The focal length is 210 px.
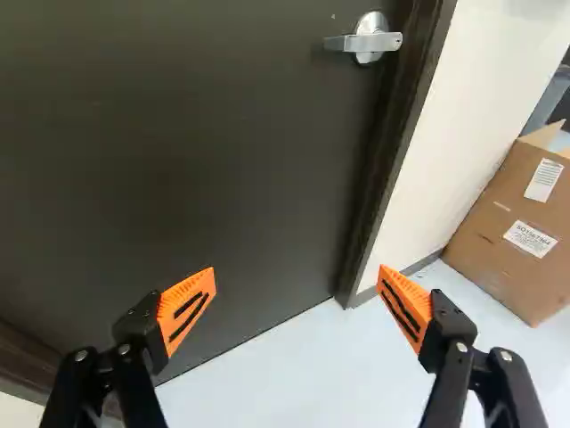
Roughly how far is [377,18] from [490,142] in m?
0.653

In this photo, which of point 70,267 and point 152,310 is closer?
point 152,310

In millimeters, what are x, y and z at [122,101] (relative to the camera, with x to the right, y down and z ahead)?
(-250, -178, 307)

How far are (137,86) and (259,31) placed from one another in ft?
0.667

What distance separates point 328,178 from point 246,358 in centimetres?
76.1

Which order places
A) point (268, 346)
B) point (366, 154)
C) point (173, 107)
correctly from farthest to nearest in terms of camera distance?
point (268, 346), point (366, 154), point (173, 107)

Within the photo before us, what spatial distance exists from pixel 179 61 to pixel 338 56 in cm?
28.9

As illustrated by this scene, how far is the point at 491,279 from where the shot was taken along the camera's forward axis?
1064mm

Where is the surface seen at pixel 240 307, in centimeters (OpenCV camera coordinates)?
(-18.4, 29.6, 74.5)

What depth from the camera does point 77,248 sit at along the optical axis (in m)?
0.399

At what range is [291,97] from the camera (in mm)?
413

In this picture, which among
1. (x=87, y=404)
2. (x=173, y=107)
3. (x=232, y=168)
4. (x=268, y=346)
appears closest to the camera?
(x=87, y=404)

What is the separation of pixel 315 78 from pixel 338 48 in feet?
0.220

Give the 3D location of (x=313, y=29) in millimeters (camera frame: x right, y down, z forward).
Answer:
(37, -334, 364)

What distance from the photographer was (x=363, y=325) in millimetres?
951

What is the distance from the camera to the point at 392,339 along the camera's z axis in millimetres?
911

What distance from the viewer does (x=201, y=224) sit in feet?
1.614

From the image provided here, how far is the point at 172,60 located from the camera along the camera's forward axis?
11.99 inches

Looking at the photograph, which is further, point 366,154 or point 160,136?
point 366,154

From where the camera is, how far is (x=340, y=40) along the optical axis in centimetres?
34.8

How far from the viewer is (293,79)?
0.396m

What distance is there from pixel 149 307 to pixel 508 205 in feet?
4.271
